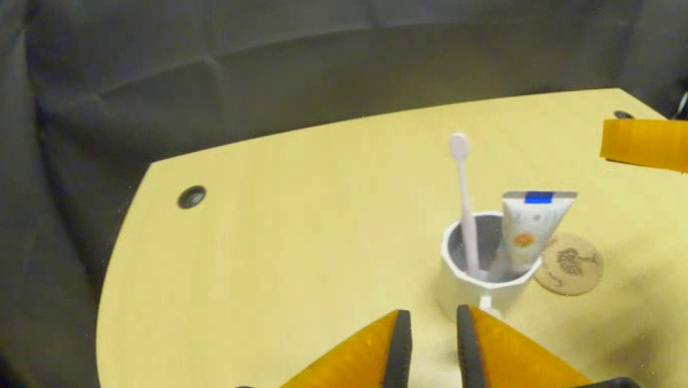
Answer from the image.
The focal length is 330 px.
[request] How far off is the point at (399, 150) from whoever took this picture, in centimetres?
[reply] ~52.8 cm
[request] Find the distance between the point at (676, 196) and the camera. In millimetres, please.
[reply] ~326 mm
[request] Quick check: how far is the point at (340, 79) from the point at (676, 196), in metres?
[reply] ~0.668 m
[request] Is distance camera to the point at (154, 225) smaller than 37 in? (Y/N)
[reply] Y
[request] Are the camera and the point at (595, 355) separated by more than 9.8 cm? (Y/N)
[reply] Y
